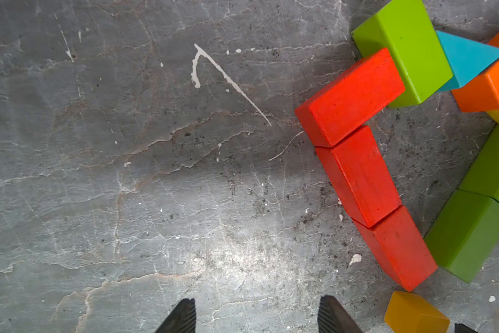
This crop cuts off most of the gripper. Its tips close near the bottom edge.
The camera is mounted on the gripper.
To line the gripper up with the teal triangle, it should move 13.8 centimetres right and 8.9 centimetres up.
To be level with the yellow block at (414,318), the gripper must still advance 5.8 centimetres.
The lateral offset of the yellow block at (414,318) from the gripper fingertips is 12.5 centimetres right.
Before approaching the green block at (398,29), the arm must first move 8.5 centimetres right and 10.2 centimetres up.
In the gripper's forward direction, the gap from the tips to the teal triangle measures 10.7 centimetres.
